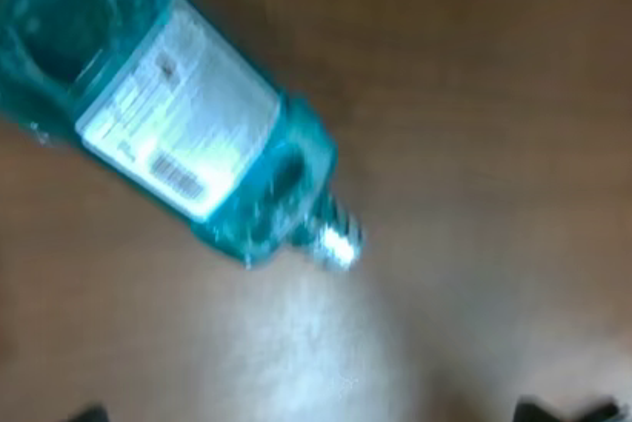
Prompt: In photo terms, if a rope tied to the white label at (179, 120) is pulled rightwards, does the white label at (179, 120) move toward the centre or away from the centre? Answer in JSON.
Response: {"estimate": "toward the centre"}

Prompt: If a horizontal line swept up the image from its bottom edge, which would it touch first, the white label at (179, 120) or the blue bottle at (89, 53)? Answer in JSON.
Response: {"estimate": "the white label"}

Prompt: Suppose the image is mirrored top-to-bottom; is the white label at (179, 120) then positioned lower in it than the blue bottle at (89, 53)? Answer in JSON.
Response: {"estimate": "no"}

